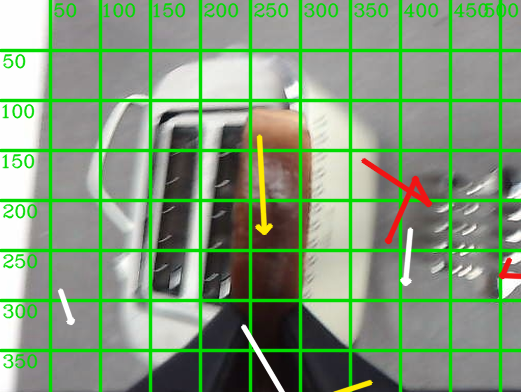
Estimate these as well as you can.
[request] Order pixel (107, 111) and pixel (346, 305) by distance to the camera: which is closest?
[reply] Pixel (346, 305)
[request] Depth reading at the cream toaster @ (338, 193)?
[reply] 381 mm
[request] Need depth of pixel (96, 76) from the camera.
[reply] 738 mm
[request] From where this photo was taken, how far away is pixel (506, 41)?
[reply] 433 mm
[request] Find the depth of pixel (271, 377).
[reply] 110 mm
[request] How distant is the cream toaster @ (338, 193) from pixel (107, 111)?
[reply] 463 mm
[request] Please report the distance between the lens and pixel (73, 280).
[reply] 717 mm
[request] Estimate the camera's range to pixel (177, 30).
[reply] 656 mm
